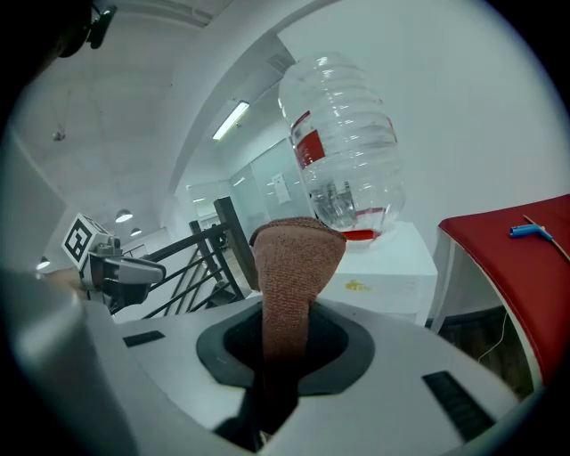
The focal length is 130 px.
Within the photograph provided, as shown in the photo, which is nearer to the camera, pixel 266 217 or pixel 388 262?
pixel 388 262

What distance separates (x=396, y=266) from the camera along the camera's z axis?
192 millimetres

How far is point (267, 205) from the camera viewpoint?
3513 millimetres

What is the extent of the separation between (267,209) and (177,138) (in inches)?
100.34

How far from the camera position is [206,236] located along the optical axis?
3.851 ft

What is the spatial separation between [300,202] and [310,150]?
274.6 centimetres

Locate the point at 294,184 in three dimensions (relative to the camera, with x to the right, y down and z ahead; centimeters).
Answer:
(14.8, -96.8, 288.1)

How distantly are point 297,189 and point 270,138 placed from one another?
1.359 meters

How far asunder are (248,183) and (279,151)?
1.292 metres

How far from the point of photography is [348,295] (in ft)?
0.846

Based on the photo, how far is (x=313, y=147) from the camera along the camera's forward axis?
239 mm

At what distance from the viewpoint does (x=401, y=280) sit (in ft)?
0.604

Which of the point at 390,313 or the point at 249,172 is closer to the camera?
the point at 390,313

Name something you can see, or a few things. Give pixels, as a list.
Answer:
- reddish-brown knitted cloth (298, 259)

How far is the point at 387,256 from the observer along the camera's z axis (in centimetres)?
22.4

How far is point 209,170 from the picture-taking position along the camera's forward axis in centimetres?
355.9

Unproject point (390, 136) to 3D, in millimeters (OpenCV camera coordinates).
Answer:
(200, -179, 193)

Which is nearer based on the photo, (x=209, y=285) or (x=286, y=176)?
(x=209, y=285)
